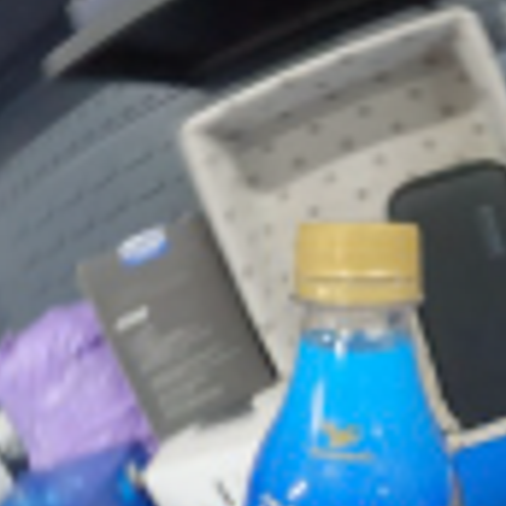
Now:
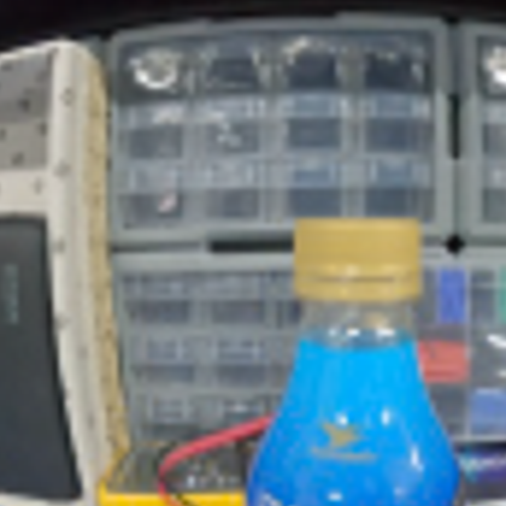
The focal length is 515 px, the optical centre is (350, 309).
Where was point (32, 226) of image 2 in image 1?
[487, 168]
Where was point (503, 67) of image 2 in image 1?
out of view
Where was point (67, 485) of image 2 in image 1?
out of view
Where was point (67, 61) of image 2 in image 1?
[474, 25]
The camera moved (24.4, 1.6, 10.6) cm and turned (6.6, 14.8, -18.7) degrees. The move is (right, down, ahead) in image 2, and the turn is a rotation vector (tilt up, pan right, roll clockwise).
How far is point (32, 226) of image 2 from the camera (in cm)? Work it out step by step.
In image 1: (487, 168)
Lens distortion: too large to triangulate
Depth by eye ≈ 29.2 cm
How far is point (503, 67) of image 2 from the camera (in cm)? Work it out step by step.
In image 1: out of view, so can't triangulate
Depth by eye ≈ 37.1 cm
